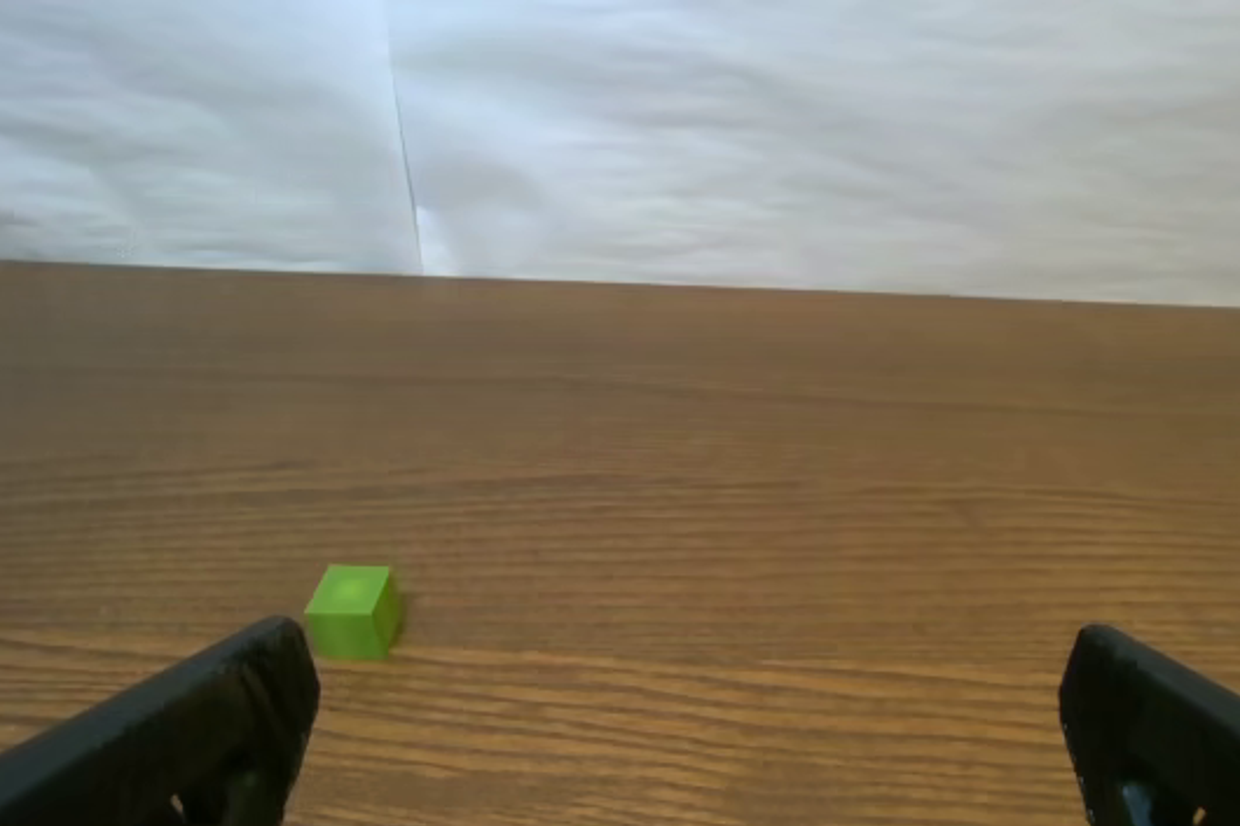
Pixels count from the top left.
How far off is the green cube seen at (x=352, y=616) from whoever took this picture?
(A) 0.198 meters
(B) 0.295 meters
(B) 0.295 meters
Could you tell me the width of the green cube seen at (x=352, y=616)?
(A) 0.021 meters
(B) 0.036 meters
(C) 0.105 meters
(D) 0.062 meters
(B) 0.036 meters
